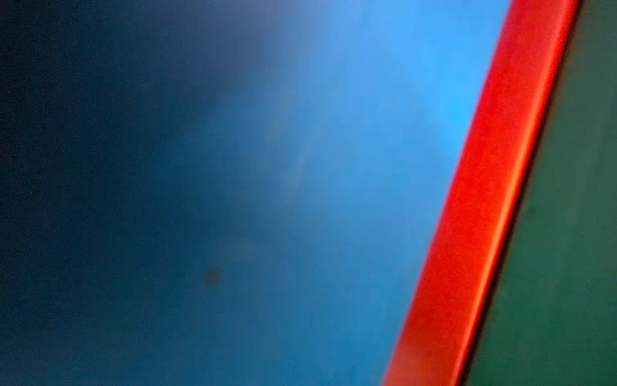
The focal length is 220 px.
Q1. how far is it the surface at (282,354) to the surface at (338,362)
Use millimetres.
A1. 17 mm

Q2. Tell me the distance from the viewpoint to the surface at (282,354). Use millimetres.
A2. 62 mm

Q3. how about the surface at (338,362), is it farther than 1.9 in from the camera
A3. yes

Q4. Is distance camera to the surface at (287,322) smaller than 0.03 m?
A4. no

